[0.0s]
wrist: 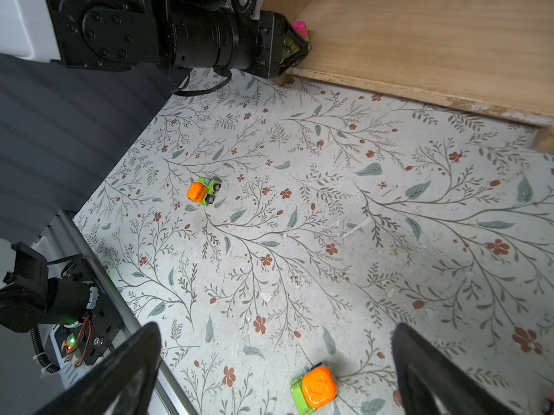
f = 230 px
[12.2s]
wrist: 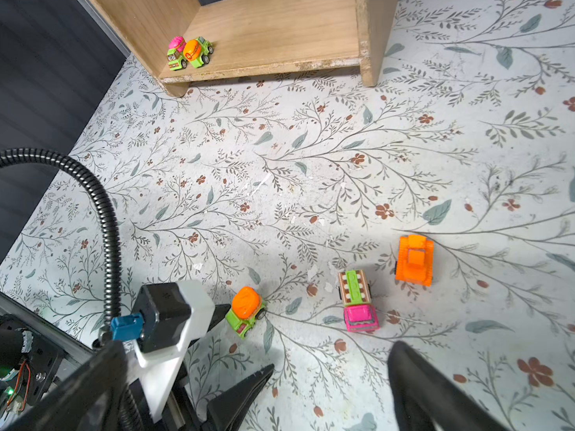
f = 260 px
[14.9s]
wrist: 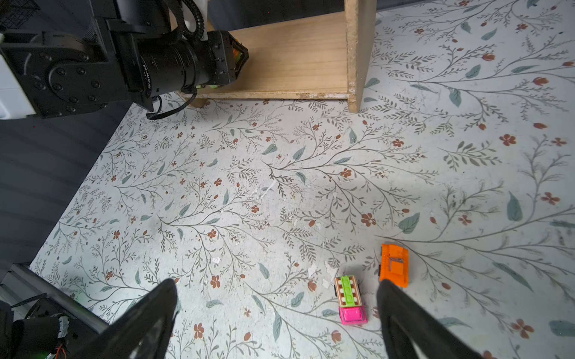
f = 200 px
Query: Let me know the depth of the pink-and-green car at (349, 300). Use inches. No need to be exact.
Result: about 9 inches
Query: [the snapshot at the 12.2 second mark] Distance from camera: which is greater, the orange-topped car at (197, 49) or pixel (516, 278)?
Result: the orange-topped car at (197, 49)
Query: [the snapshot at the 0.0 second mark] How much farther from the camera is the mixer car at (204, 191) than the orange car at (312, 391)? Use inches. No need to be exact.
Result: about 7 inches
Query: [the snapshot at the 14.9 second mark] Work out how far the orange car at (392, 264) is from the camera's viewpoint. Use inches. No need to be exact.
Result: about 9 inches
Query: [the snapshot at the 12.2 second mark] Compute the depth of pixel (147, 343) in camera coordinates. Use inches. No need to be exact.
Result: about 6 inches
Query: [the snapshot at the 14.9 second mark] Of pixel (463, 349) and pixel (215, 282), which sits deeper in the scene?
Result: pixel (215, 282)
